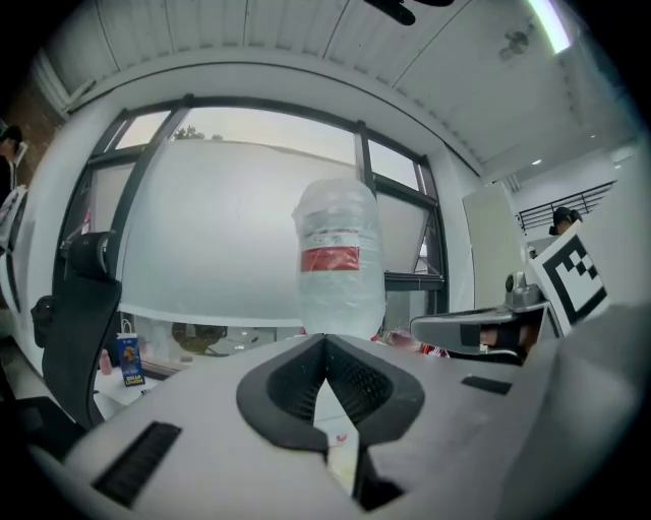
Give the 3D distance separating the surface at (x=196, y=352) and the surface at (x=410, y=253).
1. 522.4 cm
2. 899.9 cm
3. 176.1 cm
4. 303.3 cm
3
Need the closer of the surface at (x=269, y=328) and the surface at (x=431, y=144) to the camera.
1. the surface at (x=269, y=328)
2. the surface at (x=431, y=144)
1
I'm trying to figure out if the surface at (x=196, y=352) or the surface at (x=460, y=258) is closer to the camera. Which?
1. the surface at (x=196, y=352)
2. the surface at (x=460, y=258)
1
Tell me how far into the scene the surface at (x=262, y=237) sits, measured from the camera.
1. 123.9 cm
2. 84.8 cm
2
